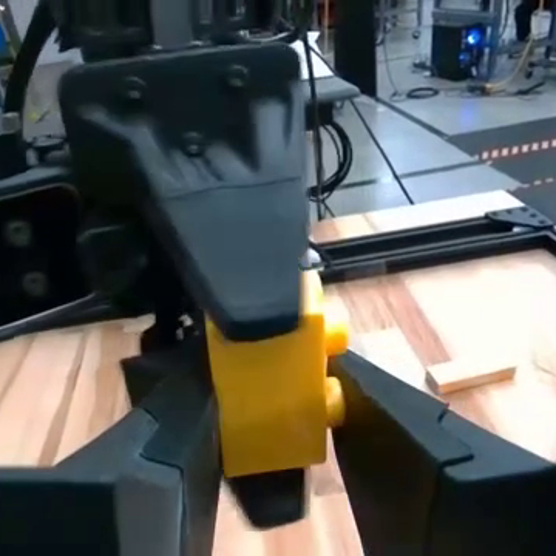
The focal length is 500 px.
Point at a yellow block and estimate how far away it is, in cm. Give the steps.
Position in the image: (269, 385)
Endpoints: (212, 382), (326, 366)
Span in pixels = sqrt((326 - 212)^2 + (382 - 366)^2) = 115 px
True span ≈ 2.0 cm
Distance = focal length * true span / span in pixels = 500 * 2.0 / 115 = 8.7 cm
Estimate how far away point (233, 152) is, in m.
0.111
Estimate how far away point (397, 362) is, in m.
0.497
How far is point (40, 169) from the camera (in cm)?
15.6
